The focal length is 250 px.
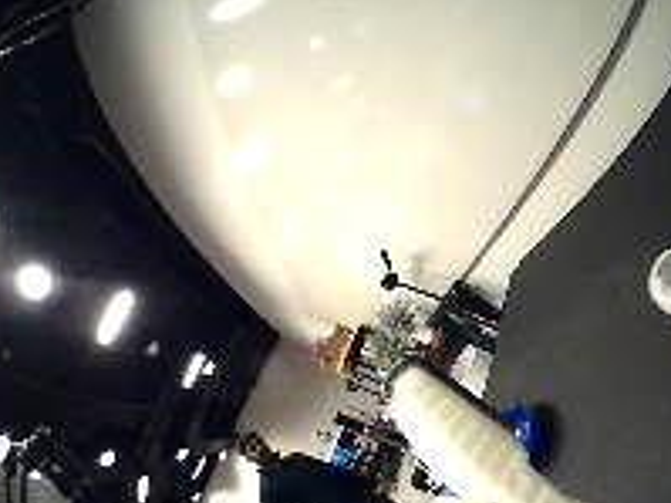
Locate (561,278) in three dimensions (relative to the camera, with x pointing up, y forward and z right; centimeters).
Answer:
(-5.8, 51.7, 59.2)

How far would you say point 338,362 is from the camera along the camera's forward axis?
8.338 ft

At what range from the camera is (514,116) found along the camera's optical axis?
1.764 ft

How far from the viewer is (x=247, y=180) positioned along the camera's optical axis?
1.552m

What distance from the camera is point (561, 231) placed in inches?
24.06

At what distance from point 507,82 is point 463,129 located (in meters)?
0.192

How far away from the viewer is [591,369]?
0.282 metres

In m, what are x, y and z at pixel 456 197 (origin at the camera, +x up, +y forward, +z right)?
(0.204, 0.855, 0.426)

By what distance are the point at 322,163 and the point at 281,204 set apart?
0.523 metres

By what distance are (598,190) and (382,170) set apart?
0.724 m

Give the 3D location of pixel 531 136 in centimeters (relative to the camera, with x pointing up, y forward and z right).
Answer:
(33.2, 54.6, 50.8)

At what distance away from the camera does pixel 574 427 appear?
0.828 feet

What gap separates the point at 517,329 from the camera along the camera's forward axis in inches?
25.94

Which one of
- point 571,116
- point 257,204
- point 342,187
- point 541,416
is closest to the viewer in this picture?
point 541,416

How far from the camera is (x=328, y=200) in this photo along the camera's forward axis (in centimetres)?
128.1

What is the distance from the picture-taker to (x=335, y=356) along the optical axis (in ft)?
8.683

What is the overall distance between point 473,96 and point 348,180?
0.619m

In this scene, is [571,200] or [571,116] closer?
[571,116]

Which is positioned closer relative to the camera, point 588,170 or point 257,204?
point 588,170

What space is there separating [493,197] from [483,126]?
0.846 ft

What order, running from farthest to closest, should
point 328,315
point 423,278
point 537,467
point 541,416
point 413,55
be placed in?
point 328,315 > point 423,278 > point 413,55 > point 541,416 > point 537,467

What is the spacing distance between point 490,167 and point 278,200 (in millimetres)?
1181
